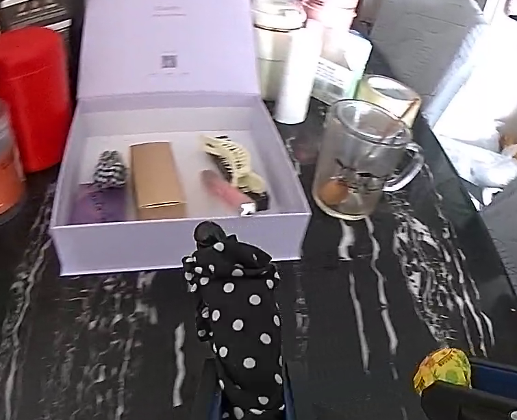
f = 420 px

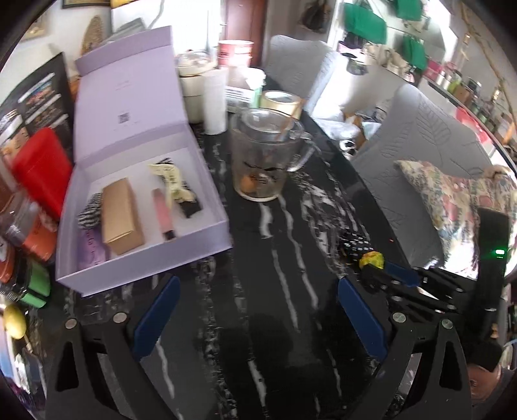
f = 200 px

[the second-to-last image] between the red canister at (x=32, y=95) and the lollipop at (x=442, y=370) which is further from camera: The red canister
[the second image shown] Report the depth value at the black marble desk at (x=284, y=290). 21.7 centimetres
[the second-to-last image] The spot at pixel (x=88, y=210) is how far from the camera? 38.4 centimetres
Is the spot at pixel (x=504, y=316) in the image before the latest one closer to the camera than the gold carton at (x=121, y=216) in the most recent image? No
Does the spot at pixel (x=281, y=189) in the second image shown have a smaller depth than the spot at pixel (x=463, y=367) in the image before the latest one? No
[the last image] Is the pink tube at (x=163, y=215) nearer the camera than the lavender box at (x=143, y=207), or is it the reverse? The pink tube
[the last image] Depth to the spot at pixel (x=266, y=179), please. 23.8 centimetres
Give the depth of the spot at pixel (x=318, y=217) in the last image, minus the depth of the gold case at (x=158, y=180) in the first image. -11.5 centimetres
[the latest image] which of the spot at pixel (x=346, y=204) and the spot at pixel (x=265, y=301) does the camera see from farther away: The spot at pixel (x=346, y=204)
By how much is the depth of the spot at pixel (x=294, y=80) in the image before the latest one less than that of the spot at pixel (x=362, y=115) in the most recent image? 99.4 centimetres
